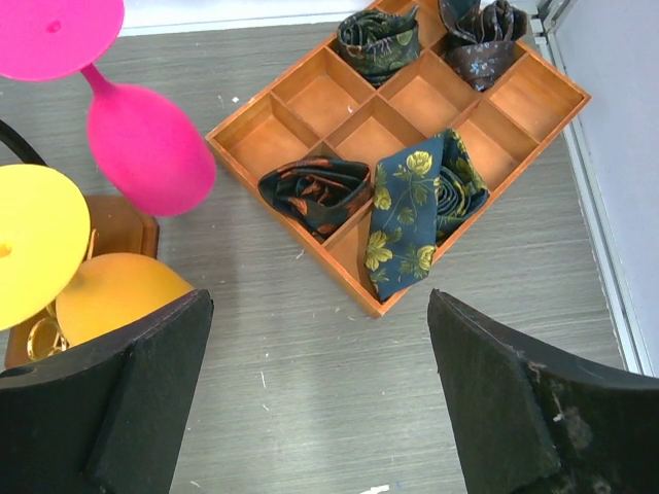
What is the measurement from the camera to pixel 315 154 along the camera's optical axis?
433 millimetres

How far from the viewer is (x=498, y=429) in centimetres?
8.9

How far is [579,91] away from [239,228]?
1.346ft

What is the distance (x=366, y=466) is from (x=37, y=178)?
1.201 feet

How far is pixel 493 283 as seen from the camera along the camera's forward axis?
0.442m

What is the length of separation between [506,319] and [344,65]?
0.331 meters

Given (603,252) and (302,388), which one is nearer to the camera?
(302,388)

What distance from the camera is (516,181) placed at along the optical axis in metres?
0.474

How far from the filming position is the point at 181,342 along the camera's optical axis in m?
0.120

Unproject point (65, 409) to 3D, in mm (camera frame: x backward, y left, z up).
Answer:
(-67, 43, -26)

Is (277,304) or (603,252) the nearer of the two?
(277,304)

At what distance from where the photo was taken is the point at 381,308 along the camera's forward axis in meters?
0.384

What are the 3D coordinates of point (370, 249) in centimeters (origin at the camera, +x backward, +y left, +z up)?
(-41.6, -4.7, 0.2)

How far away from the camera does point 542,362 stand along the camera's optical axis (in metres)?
0.080

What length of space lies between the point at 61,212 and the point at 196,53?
1.357ft

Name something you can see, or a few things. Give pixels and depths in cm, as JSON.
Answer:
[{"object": "orange wooden compartment tray", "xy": [327, 102], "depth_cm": 48.8}]

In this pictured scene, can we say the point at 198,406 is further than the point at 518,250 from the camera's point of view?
No

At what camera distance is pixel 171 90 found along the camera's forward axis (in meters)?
0.493
